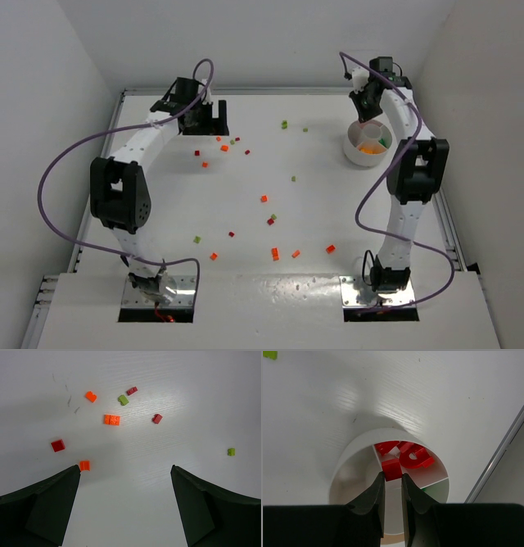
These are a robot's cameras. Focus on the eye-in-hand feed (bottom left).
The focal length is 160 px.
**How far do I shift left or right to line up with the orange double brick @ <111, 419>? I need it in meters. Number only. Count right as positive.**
-0.026

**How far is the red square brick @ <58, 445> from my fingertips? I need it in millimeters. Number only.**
155

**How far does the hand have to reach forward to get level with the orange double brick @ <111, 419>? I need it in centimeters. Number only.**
12.4

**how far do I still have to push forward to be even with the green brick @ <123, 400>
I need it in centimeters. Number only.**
15.2

